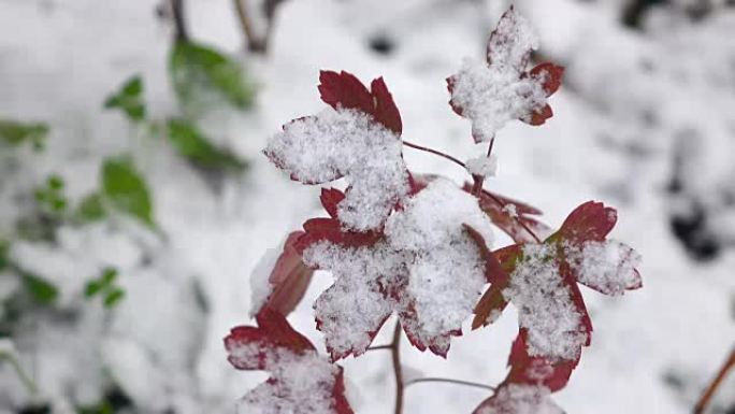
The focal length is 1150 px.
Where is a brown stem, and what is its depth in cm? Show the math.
Position in the image: (434, 153)
Edges: (403, 141), (466, 166)
Span in the image = sqrt((466 - 403)**2 + (166 - 141)**2) = 68 px
Physical span ~ 1.9 cm
Depth = focal length * physical span / span in the image = 1150 * 1.9 / 68 = 32.1 cm
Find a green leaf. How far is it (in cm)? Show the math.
Position in the image: (207, 76)
Edges: (170, 60), (253, 97)
Span in the image = sqrt((253 - 170)**2 + (97 - 60)**2) = 91 px
Physical span ~ 4.5 cm
Depth = focal length * physical span / span in the image = 1150 * 4.5 / 91 = 56.9 cm
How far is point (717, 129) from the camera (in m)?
0.66
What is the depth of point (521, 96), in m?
0.32
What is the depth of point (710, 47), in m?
0.70
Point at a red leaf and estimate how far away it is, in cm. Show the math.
Position in the image: (263, 341)
Edges: (227, 350), (300, 333)
Span in the image = sqrt((300 - 227)**2 + (350 - 333)**2) = 75 px
Physical span ~ 2.3 cm
Depth = focal length * physical span / span in the image = 1150 * 2.3 / 75 = 35.3 cm
